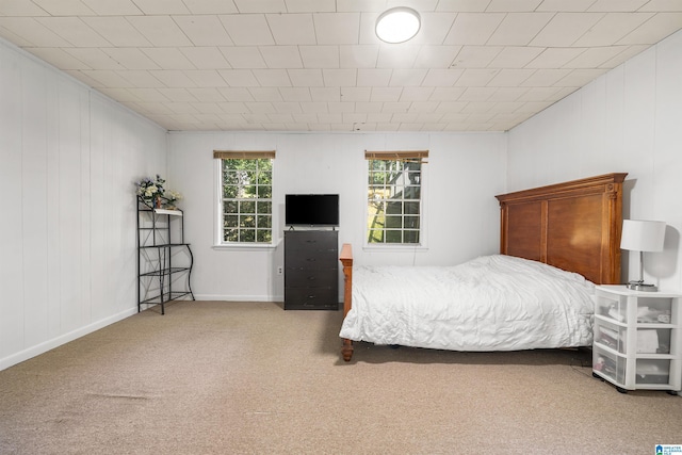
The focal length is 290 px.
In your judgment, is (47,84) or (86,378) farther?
(47,84)

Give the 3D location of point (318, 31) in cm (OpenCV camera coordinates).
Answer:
(-16, -141, 208)

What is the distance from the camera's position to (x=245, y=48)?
7.51 feet

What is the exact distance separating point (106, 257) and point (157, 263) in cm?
91

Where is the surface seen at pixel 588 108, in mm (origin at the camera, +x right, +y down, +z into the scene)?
(2429, -1170, 2834)

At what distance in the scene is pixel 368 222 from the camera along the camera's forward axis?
174 inches

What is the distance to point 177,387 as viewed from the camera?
2.05 m

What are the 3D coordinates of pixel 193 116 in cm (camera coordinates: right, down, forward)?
(-192, -144, 376)

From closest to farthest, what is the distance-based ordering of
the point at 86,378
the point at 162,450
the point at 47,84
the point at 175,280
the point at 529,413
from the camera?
the point at 162,450
the point at 529,413
the point at 86,378
the point at 47,84
the point at 175,280

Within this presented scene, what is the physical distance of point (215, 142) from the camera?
14.3 feet

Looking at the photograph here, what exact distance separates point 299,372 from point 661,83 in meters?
3.51

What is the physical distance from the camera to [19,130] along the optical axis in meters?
2.36

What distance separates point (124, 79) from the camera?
281cm

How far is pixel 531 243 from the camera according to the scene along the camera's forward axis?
136 inches

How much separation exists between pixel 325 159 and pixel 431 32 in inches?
96.7

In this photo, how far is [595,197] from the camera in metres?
2.58

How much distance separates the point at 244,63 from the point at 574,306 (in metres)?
3.43

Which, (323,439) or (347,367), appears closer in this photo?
(323,439)

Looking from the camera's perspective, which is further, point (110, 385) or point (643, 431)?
point (110, 385)

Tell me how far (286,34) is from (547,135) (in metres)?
3.15

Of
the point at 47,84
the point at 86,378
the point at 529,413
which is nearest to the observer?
the point at 529,413

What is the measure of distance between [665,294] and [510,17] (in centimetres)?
215

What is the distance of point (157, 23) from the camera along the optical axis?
2018mm
